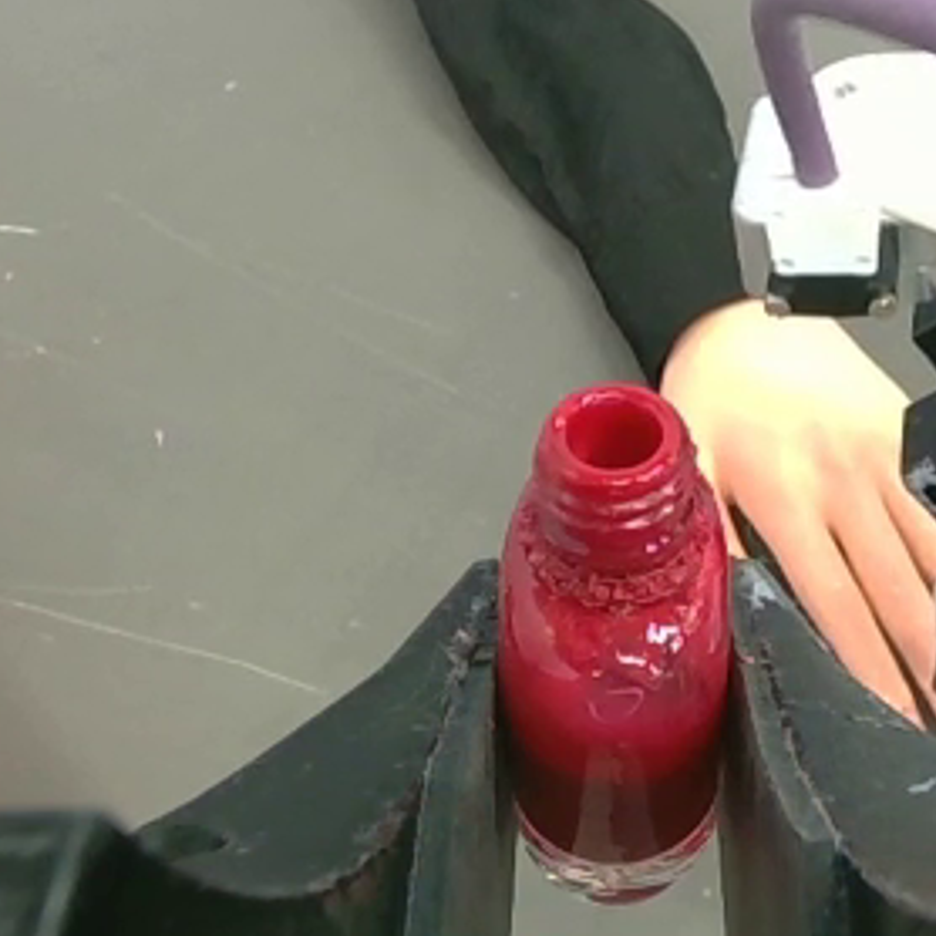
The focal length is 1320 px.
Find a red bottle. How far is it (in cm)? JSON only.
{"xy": [617, 638], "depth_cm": 10.2}
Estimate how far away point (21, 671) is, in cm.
41.4
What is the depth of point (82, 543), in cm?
44.1
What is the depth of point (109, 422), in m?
0.471
